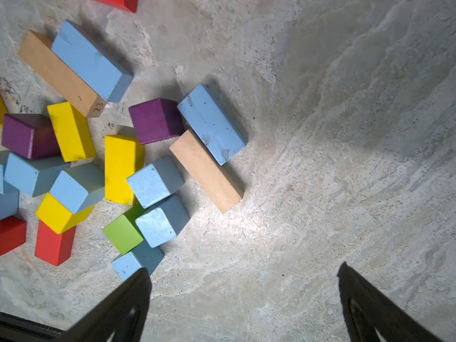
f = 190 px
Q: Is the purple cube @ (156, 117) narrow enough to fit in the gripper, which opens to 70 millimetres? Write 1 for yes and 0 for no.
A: 1
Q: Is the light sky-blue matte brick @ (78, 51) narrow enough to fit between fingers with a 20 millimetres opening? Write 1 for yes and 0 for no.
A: 0
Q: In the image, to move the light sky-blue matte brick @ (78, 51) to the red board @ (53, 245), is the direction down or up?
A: down
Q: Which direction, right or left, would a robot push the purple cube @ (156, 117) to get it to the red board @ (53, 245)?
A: left
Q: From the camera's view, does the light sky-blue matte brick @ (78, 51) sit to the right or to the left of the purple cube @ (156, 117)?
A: left
